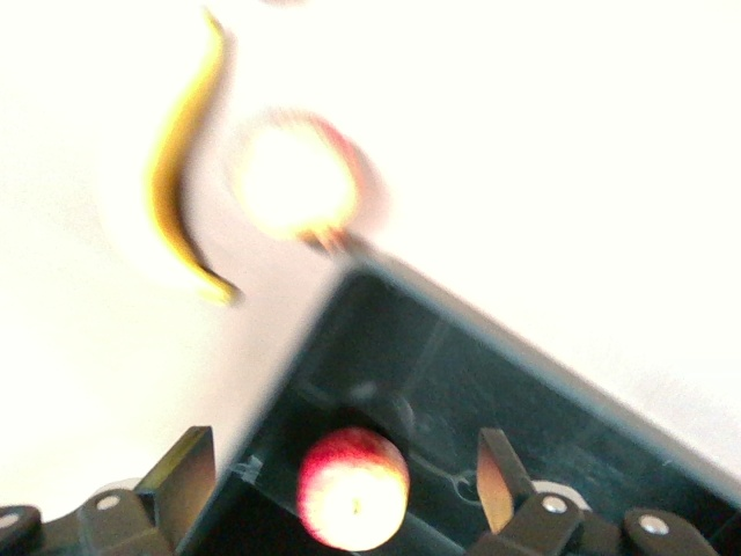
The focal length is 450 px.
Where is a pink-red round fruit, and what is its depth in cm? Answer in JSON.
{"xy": [296, 175], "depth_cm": 24.2}
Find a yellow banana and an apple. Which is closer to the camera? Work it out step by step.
Yellow banana: pixel (175, 175), depth ≈ 32.2 cm
Apple: pixel (353, 485), depth ≈ 28.7 cm
Compare the depths: 28.7 < 32.2
Closer to the camera: apple
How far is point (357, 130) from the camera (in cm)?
29.5
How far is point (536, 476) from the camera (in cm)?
31.9
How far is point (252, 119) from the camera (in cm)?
30.5
